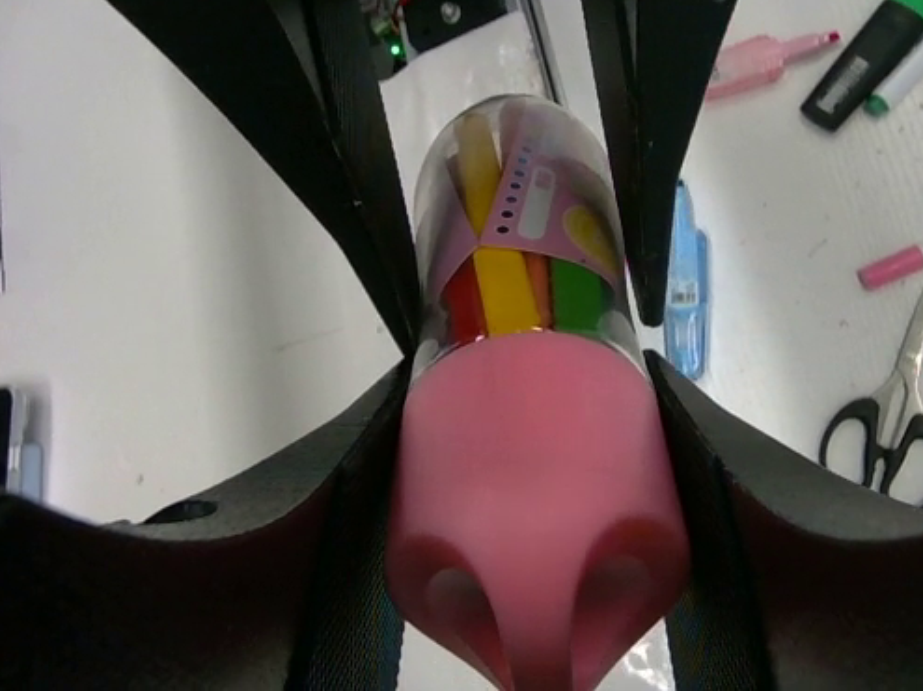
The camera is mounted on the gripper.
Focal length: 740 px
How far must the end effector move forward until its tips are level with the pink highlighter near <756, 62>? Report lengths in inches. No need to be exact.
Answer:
10 inches forward.
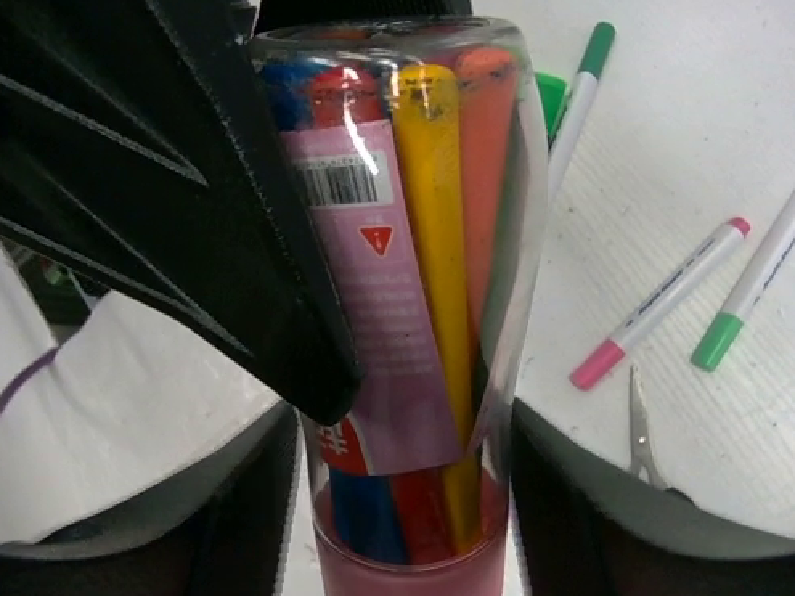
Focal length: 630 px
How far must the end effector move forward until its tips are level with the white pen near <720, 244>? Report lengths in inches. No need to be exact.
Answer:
6 inches forward.
